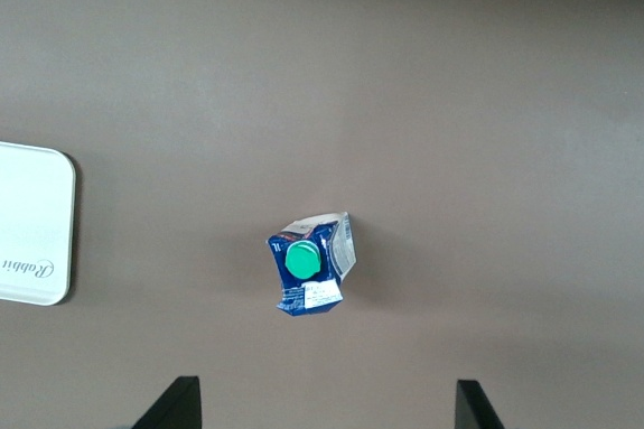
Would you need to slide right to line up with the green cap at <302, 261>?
no

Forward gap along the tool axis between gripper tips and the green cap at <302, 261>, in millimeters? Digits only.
247

